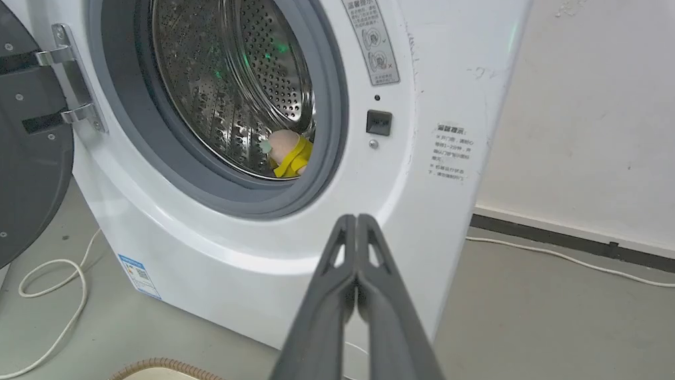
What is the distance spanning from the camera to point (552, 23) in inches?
24.64

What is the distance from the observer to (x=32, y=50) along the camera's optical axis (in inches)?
15.37

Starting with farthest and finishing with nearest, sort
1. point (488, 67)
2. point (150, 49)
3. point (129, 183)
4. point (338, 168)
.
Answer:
1. point (129, 183)
2. point (150, 49)
3. point (338, 168)
4. point (488, 67)

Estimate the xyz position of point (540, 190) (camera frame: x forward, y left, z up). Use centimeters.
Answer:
(77.9, -49.7, 0.0)

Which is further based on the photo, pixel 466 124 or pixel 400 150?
pixel 400 150

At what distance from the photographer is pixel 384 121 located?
0.976ft

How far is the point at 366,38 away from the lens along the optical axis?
10.58 inches

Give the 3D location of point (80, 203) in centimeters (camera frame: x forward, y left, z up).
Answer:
(104.3, 81.5, -4.1)

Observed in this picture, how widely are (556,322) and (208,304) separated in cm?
70.1

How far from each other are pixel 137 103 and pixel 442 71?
41.0cm

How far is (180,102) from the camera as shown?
516 mm

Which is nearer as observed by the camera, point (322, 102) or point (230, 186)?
point (322, 102)

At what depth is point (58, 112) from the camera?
0.429 meters

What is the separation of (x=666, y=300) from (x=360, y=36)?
0.902 metres

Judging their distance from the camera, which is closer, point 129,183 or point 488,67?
point 488,67

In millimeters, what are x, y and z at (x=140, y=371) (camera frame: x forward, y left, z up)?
(441, 271, -250)

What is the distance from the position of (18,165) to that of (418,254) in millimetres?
507

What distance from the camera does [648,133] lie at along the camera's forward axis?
0.630 meters

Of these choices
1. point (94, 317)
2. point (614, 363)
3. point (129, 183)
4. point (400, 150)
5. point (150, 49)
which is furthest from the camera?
point (94, 317)

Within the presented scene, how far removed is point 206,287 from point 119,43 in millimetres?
385

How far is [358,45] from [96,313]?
0.783 metres

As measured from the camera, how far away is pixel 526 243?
835 mm

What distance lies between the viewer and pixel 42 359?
607mm
